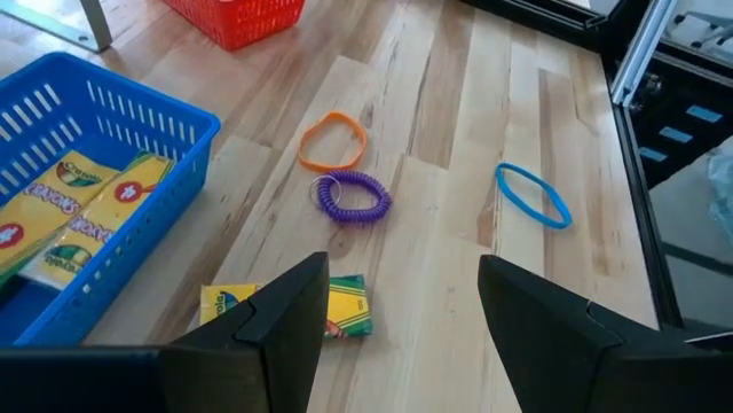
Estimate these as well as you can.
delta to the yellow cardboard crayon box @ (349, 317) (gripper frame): left by 2cm, down by 8cm, forward by 9cm
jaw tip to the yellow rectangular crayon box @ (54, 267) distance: 19cm
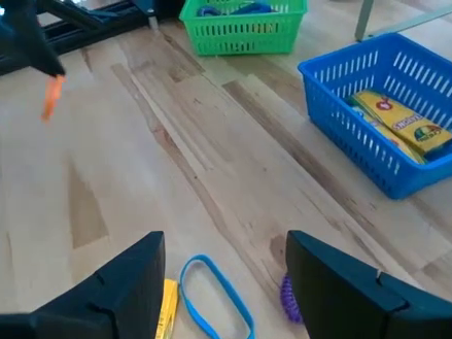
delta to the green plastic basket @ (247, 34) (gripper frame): right by 5cm, up by 9cm, forward by 36cm
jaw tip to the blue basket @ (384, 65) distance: 32cm
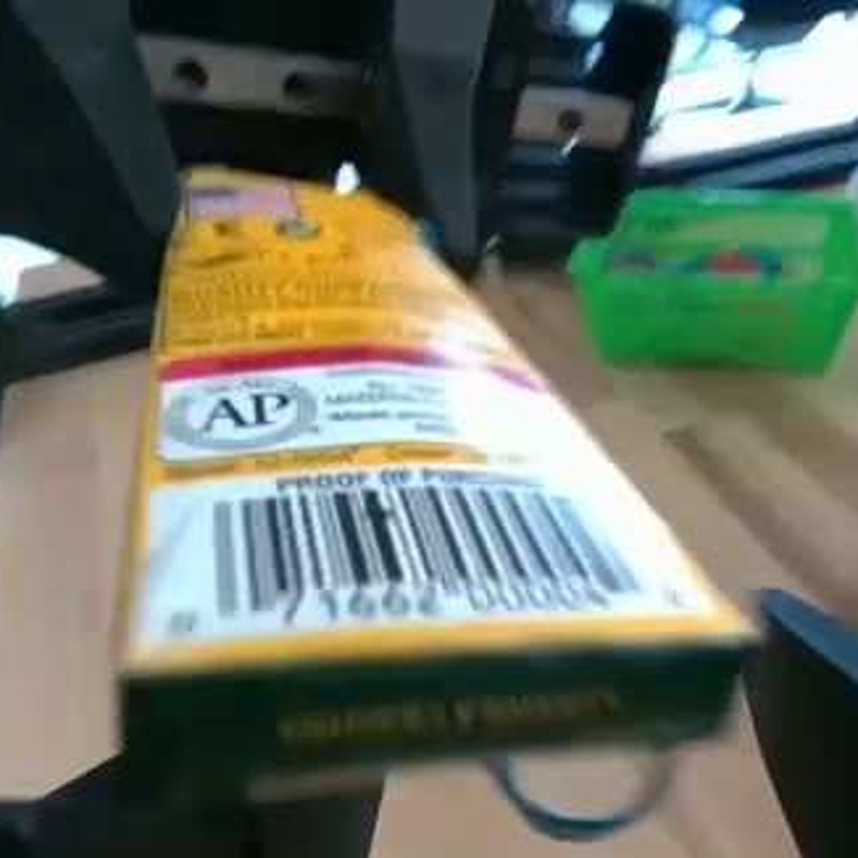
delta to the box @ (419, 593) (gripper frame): left by 2cm, up by 3cm, back by 5cm
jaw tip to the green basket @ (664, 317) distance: 37cm
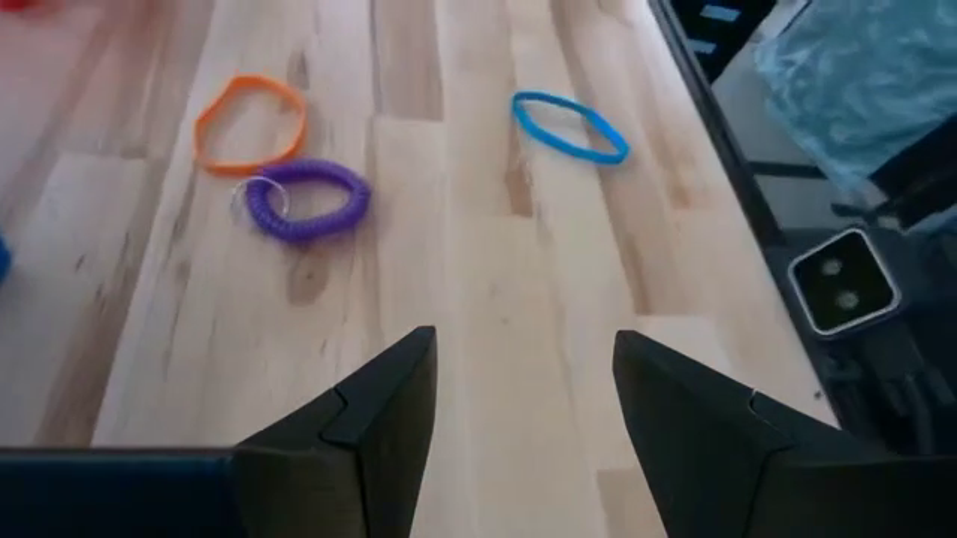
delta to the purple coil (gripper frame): left by 9cm, up by 0cm, forward by 11cm
